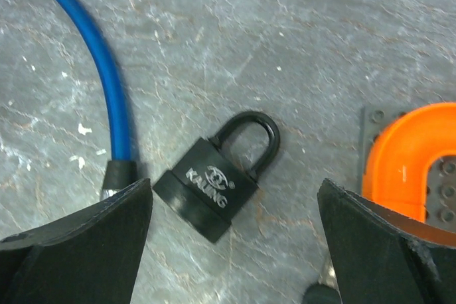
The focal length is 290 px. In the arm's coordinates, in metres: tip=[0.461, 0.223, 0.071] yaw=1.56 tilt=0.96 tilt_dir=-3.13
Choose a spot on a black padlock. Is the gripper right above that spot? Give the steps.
Black padlock: pixel (214, 184)
Going straight down, the gripper lands at: (237, 181)
Error right in the picture ≈ -0.015 m
Error up in the picture ≈ -0.001 m
Picture right, in the arm's axes = (cos(yaw), sin(yaw)) = (cos(1.56), sin(1.56)) = (0.011, 1.000)
Picture up, in the arm's axes = (-sin(yaw), cos(yaw)) = (-1.000, 0.011)
Move = error right * picture right + error up * picture up = -0.015 * (0.011, 1.000) + (-0.001) * (-1.000, 0.011) = (0.001, -0.015) m
New position = tip + move = (0.461, 0.223) + (0.001, -0.015) = (0.462, 0.208) m
Distance to move = sqrt(0.001^2 + (-0.015)^2) = 0.015 m
Lined up (within 0.02 m)? 0.015 < 0.02, so yes
